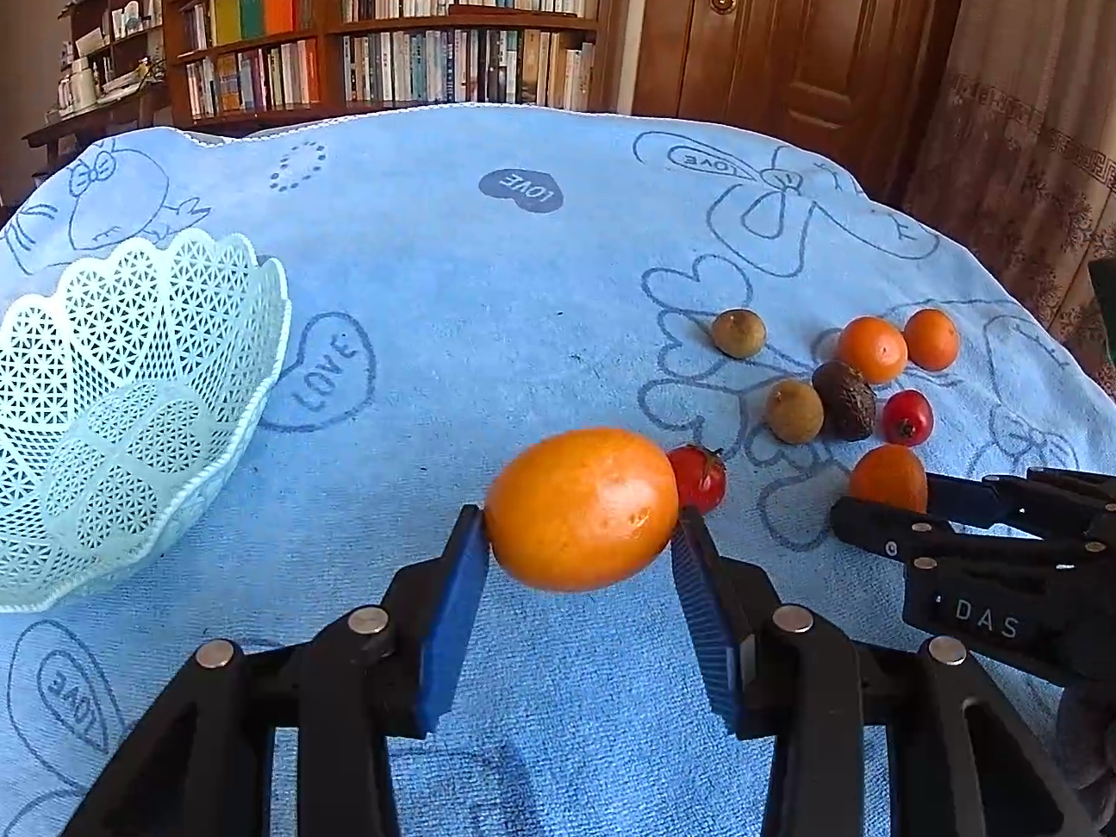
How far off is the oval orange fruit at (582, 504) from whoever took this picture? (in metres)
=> 0.106 metres.
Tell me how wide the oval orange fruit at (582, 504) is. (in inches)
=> 1.7 inches.
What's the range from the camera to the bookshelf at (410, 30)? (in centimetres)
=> 115.8 centimetres.
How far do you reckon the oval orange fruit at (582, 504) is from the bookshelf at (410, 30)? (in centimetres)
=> 151.7 centimetres.
